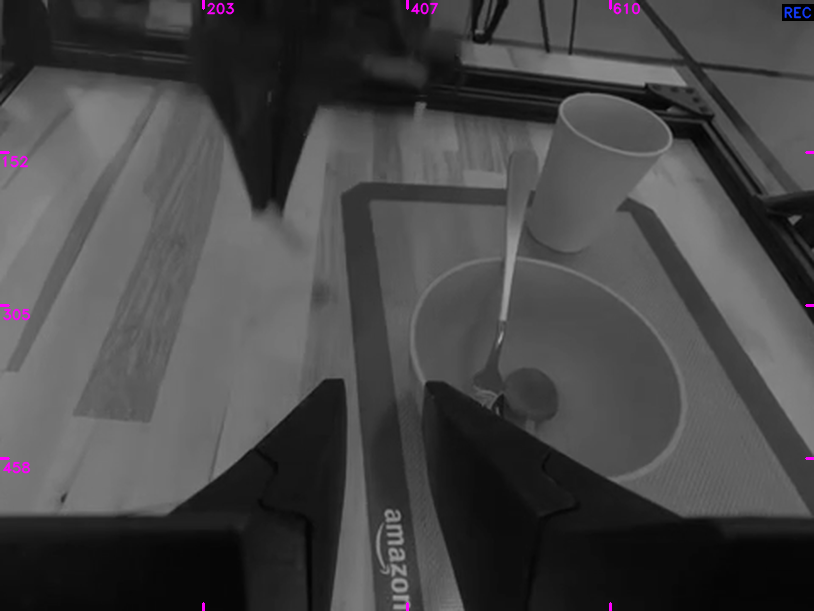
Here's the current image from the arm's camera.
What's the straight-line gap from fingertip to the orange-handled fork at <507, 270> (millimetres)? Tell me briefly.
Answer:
Distance is 251 mm.
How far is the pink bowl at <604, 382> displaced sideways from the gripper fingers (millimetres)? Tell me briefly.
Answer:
It's 156 mm to the right.
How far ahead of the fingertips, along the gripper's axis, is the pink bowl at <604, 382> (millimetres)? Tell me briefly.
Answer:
Looks like 206 mm.
